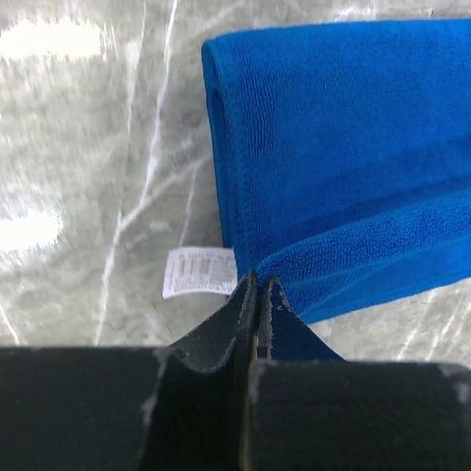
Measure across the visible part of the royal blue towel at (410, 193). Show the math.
Physical size ≈ 15.4 cm
Edges: (396, 22), (419, 290)
Size in the image = √((419 − 396)² + (290 − 22)²) = 269 px
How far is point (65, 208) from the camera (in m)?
0.162
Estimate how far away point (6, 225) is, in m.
0.156
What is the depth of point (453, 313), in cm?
27.9
